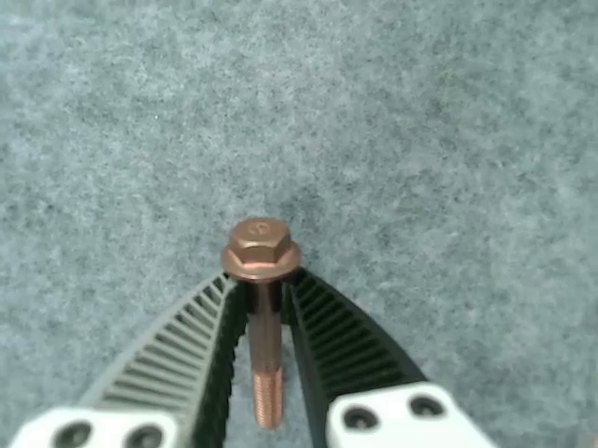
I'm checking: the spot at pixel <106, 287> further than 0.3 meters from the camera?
nope
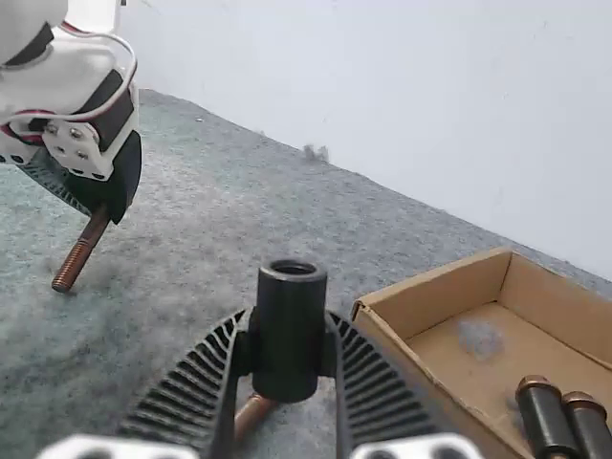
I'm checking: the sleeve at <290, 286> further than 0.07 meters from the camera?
yep
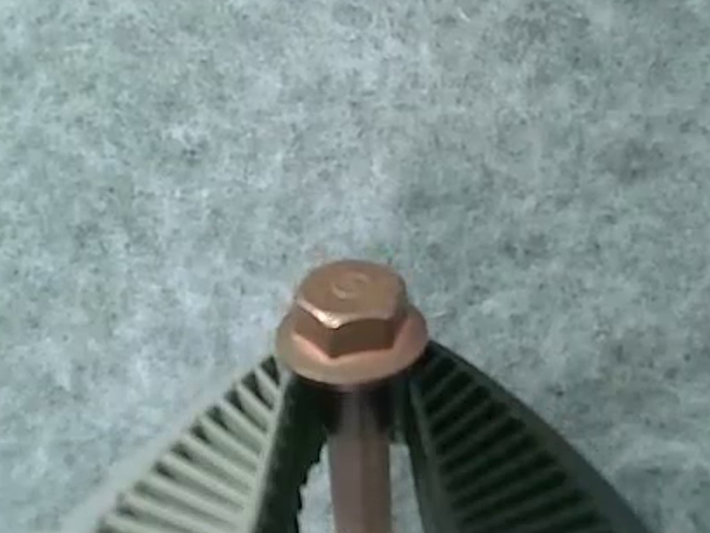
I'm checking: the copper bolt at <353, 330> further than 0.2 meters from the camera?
nope
